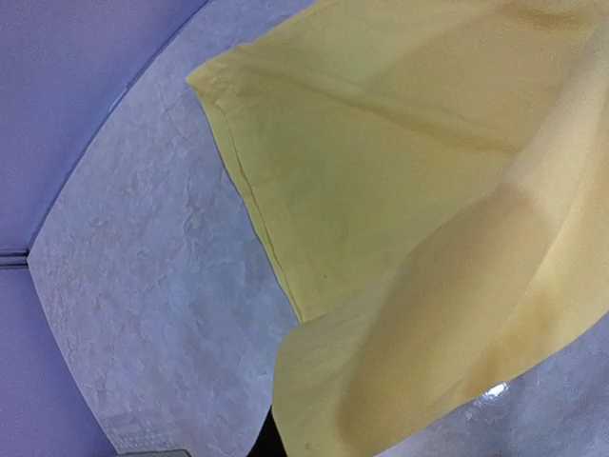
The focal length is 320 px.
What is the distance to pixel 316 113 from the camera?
279 mm

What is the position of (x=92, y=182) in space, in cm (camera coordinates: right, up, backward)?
(-29.3, 5.8, -38.7)

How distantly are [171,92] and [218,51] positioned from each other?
0.244ft

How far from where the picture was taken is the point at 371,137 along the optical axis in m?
0.26

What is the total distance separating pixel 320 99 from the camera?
0.28m

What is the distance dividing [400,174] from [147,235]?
10.95 inches

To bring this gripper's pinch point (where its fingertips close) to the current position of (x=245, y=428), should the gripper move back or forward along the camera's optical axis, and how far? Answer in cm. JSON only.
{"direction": "back", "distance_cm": 2.9}

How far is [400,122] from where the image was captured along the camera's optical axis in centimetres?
25.1

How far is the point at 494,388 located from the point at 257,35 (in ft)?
1.36

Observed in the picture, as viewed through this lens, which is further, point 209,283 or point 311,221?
point 209,283

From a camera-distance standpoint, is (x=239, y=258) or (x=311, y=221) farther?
(x=239, y=258)

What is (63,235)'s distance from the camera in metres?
0.41

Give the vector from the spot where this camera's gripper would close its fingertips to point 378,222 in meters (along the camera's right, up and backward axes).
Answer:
(0.061, 0.054, -0.162)

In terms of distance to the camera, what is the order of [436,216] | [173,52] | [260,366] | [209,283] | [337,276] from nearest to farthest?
[436,216] → [337,276] → [260,366] → [209,283] → [173,52]

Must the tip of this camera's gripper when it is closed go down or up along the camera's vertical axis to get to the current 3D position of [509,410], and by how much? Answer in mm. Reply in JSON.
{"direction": "down", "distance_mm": 114}

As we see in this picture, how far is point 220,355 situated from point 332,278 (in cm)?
14.8

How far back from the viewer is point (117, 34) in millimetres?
314

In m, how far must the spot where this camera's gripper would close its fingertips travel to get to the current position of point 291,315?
0.20

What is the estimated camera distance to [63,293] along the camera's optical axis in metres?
0.41

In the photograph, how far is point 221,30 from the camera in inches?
12.83

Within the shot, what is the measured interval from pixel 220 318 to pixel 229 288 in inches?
1.32

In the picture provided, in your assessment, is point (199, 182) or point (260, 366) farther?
point (199, 182)

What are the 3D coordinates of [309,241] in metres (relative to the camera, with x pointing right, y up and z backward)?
(0.006, -0.015, -0.277)

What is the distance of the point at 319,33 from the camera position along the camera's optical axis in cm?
28.1

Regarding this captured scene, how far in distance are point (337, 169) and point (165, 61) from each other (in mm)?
272

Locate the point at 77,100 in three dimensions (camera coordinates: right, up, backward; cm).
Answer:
(-31.0, 17.0, -35.1)

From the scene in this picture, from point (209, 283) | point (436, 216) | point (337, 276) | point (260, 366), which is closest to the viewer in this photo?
point (436, 216)
